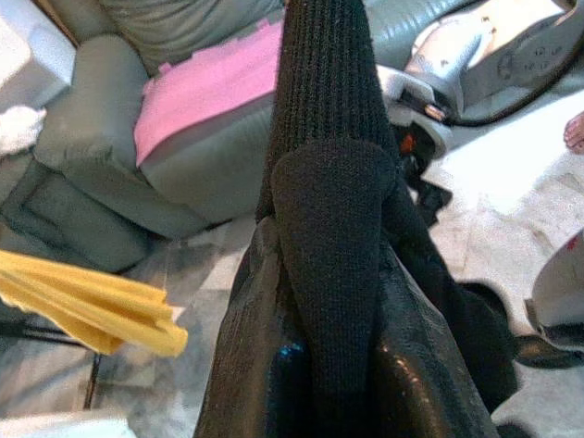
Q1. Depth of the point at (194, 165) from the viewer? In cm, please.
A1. 99 cm

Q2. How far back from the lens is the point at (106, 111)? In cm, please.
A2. 99 cm

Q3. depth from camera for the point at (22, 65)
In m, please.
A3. 0.94 m

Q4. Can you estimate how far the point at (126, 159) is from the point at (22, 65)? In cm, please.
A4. 34 cm

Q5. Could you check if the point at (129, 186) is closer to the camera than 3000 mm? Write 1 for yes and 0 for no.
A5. 1

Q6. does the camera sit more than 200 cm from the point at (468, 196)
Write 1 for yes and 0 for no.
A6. 0

